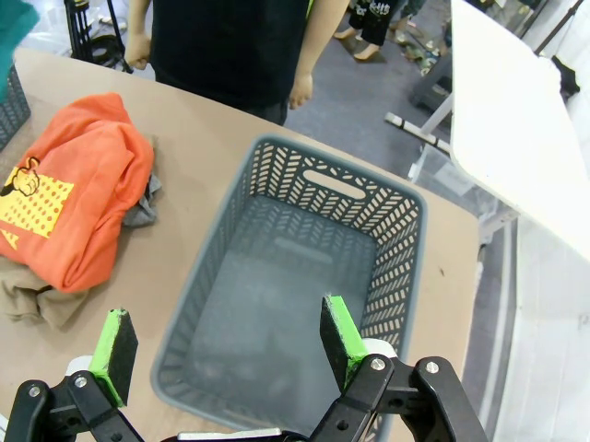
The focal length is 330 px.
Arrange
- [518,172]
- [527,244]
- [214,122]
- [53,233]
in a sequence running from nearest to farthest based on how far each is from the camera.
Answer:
1. [53,233]
2. [214,122]
3. [518,172]
4. [527,244]

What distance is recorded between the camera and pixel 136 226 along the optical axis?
42.2cm

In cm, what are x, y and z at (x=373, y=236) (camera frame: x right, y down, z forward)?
(11.6, 1.2, 48.2)

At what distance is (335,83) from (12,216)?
6.241 feet

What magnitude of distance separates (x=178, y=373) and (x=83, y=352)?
13.4 centimetres

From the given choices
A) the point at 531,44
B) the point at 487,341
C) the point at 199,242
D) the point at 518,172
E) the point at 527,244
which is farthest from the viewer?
the point at 531,44

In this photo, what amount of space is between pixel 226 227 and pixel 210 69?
0.370 meters

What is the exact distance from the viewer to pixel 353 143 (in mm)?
1720

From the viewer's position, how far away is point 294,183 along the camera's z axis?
436 millimetres

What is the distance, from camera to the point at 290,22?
0.497 m

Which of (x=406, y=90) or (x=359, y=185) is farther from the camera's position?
(x=406, y=90)

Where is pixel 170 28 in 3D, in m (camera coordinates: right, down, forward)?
(-0.230, -0.372, 0.517)

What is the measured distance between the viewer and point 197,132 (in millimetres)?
505

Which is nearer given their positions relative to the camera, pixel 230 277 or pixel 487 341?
pixel 230 277

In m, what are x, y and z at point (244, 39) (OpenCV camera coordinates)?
(-0.084, -0.322, 0.506)

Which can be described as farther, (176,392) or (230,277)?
(230,277)

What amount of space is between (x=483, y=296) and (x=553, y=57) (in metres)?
1.548

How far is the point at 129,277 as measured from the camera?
1.292 feet

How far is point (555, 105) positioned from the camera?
96.0cm

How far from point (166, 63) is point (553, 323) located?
1743 mm

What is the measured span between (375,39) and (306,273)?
2068 millimetres

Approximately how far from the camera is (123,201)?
14.13 inches

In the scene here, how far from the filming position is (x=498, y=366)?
1328mm
